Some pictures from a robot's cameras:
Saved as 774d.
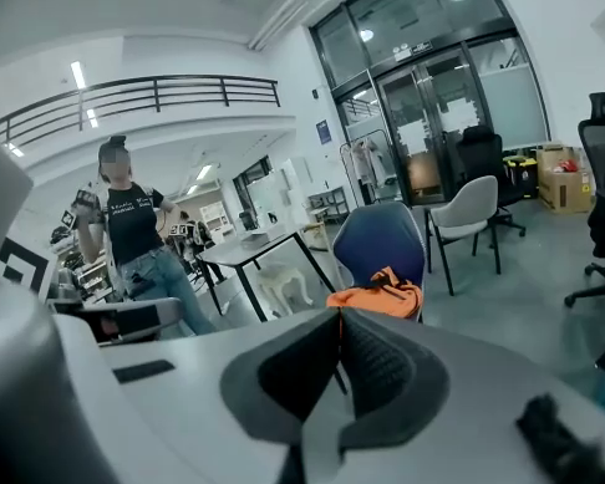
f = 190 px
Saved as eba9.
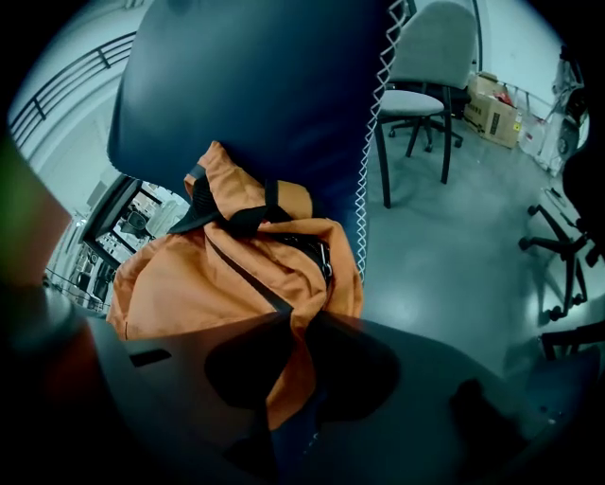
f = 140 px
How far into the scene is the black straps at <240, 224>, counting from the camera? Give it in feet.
0.4 feet

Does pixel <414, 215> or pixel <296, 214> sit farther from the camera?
pixel <414, 215>

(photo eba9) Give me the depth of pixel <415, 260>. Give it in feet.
1.6 feet

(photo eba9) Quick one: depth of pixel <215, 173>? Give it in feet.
0.4 feet

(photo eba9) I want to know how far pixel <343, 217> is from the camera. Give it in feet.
0.5 feet

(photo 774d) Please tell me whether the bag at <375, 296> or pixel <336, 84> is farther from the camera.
pixel <336, 84>

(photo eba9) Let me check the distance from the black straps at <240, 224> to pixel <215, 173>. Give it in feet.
0.2 feet

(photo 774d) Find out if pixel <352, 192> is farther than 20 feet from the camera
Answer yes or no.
no

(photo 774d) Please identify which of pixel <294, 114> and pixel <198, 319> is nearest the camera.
pixel <198, 319>

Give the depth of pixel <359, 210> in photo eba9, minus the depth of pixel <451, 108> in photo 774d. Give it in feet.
-5.7 feet

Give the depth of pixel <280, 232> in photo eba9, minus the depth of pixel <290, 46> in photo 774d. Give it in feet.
-9.5 feet

